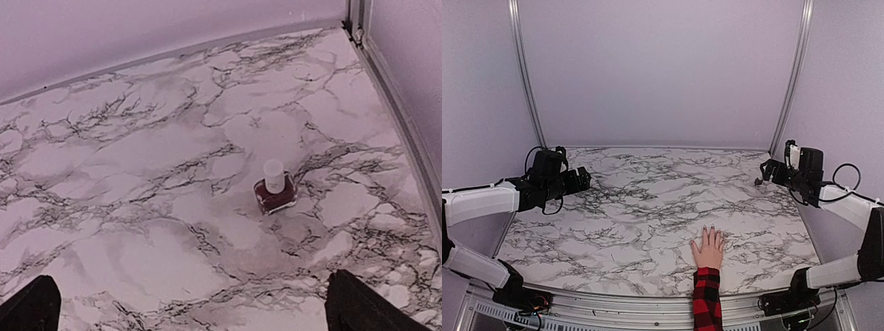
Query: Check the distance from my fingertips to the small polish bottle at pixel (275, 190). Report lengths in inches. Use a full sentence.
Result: The gap from the gripper tips to the small polish bottle at pixel (275, 190) is around 6.9 in.
